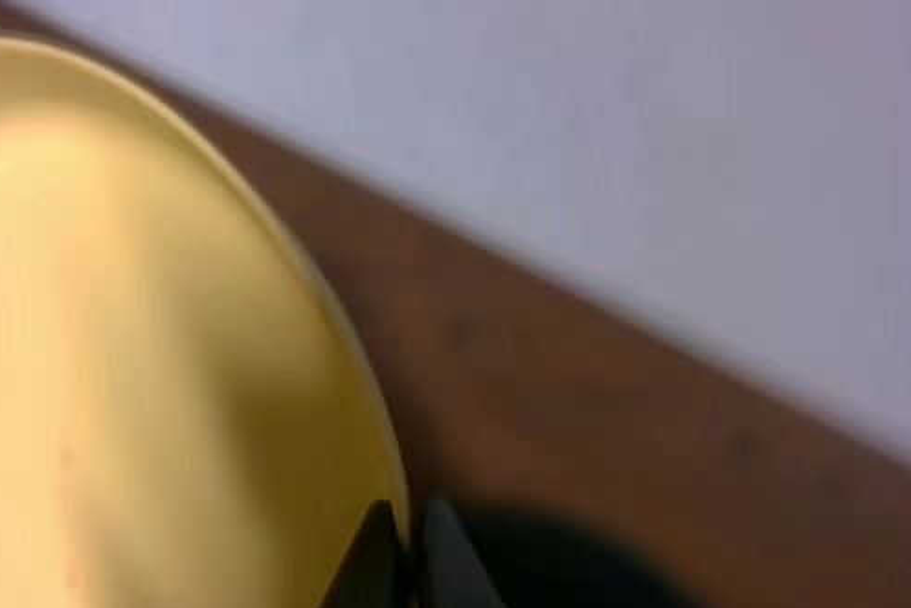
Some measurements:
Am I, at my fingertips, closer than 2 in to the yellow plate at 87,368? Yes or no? no
